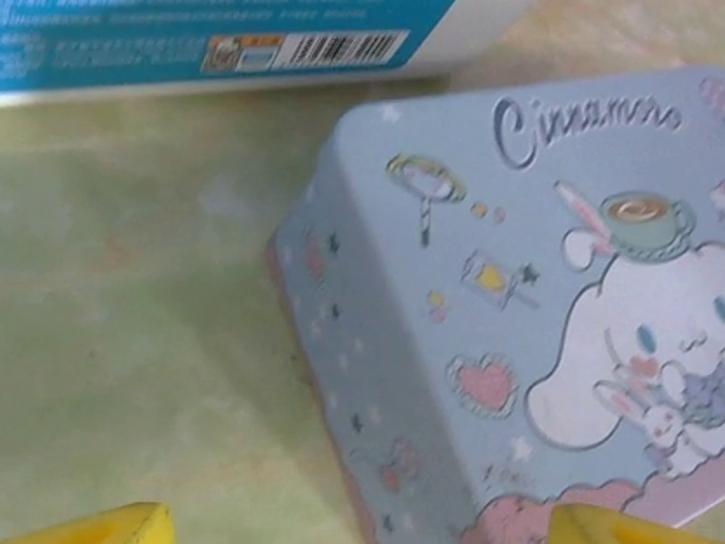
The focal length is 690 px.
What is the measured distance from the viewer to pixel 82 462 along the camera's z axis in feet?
0.633

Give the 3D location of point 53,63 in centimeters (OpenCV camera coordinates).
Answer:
(-9.0, -6.1, 19.8)

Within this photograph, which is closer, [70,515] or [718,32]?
[70,515]

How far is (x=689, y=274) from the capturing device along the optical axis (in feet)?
0.674

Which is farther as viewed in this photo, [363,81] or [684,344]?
[363,81]

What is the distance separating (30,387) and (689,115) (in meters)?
0.227

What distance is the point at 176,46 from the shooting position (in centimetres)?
20.9

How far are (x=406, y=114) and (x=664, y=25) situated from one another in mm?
269

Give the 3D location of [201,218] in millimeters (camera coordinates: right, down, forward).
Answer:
(-55, -18, 234)

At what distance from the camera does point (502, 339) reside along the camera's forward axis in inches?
6.76

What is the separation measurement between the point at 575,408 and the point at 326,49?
5.72 inches

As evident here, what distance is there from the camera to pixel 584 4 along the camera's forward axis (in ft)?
1.182

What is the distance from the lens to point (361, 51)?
247mm

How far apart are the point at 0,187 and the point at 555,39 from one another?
0.857 ft

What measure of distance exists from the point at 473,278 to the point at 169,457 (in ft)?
0.344

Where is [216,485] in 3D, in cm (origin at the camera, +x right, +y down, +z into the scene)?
(-4.4, 6.4, 20.5)

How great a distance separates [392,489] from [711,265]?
4.68 inches

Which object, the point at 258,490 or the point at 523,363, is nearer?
the point at 523,363

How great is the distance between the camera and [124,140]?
0.233m

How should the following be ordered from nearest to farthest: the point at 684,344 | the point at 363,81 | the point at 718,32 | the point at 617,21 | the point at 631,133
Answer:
the point at 684,344 < the point at 631,133 < the point at 363,81 < the point at 617,21 < the point at 718,32

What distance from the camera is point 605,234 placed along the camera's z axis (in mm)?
198

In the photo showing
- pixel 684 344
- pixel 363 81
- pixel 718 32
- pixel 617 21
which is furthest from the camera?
pixel 718 32

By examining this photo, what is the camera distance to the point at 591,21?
35.7 cm
